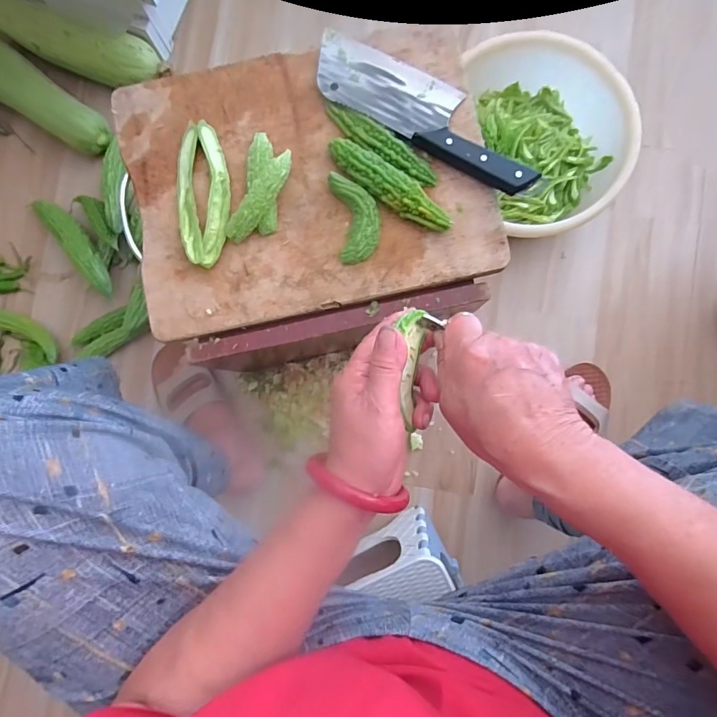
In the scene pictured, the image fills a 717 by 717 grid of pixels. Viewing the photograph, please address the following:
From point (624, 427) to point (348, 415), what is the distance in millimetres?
568

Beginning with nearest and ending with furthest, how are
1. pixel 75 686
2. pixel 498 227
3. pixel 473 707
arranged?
pixel 473 707
pixel 75 686
pixel 498 227

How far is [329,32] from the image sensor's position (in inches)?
19.24

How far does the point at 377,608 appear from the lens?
0.387 metres

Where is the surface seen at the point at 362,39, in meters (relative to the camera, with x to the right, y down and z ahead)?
(0.004, -0.353, 0.488)

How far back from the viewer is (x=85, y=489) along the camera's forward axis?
11.69 inches

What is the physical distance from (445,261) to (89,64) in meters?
0.661

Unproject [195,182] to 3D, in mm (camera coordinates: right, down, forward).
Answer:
(-177, -191, 481)

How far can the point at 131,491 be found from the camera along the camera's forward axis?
323 mm

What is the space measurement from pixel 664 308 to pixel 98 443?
2.576 feet

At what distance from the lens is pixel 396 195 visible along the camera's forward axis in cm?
45.3

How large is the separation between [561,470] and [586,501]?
20 millimetres

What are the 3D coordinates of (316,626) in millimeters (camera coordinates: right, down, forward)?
(-34, 218, 359)

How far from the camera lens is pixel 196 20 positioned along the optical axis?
0.748 metres

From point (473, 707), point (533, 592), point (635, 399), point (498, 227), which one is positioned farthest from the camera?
point (635, 399)

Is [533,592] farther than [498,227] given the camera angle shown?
No

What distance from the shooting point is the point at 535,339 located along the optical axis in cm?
69.8

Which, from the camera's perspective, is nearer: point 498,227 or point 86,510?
point 86,510

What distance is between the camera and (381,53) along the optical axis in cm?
48.7

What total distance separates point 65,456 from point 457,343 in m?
0.271

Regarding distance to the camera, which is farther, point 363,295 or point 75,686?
point 363,295

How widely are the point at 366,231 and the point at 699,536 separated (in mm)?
365

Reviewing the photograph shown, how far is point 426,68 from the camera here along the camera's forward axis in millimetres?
486
